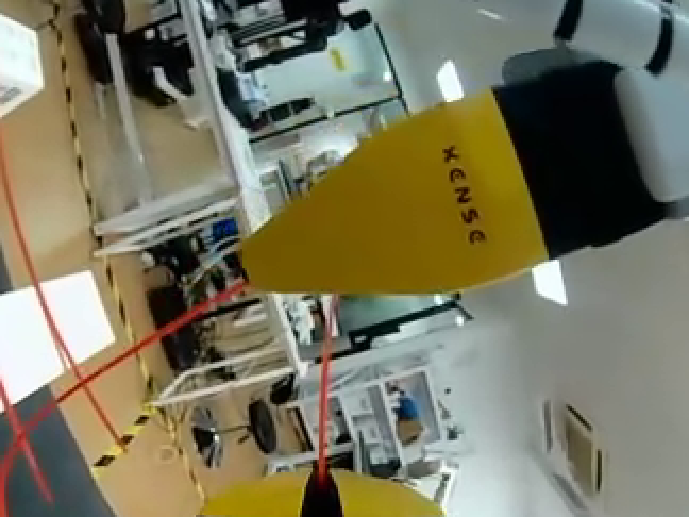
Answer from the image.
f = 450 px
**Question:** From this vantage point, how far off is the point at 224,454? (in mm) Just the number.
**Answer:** 2452

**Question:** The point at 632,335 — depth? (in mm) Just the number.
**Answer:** 2386

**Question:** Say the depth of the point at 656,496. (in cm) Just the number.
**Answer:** 213.9

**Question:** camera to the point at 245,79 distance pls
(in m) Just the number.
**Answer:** 1.828

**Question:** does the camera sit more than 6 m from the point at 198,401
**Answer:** no

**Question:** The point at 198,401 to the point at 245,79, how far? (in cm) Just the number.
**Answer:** 174.0

